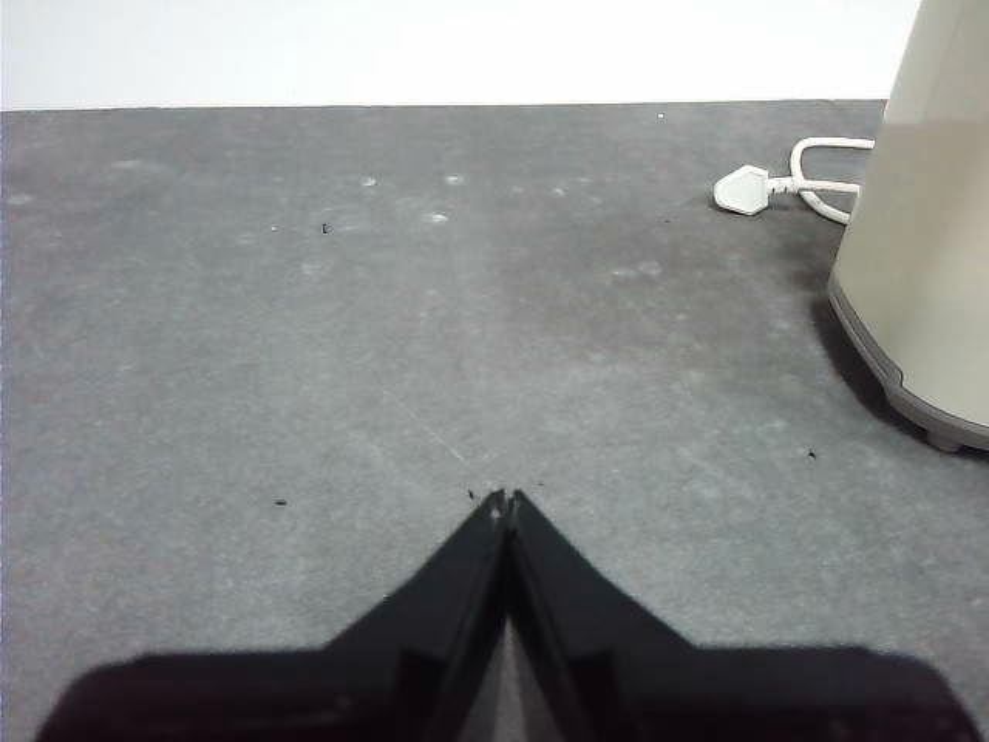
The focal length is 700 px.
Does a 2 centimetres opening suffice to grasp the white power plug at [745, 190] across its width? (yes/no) no
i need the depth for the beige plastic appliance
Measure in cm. 29.5 centimetres
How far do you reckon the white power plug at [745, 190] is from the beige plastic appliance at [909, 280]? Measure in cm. 23.2 centimetres
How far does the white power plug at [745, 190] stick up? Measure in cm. 2.3 centimetres
